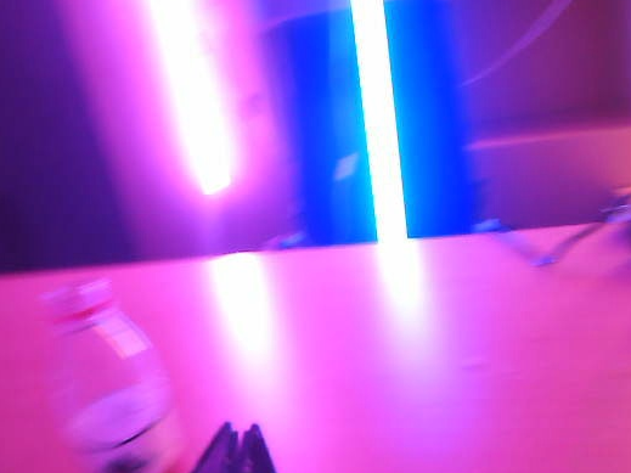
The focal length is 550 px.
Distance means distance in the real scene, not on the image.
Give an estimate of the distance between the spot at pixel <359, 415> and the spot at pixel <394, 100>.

The Euclidean distance from the spot at pixel <359, 415> to the spot at pixel <394, 100> measures 0.90 m.

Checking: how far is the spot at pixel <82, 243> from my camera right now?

The estimated depth of the spot at pixel <82, 243> from the camera is 2.29 m.

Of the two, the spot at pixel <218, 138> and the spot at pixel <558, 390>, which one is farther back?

From the camera's viewpoint, the farther of the spot at pixel <218, 138> and the spot at pixel <558, 390> is the spot at pixel <218, 138>.

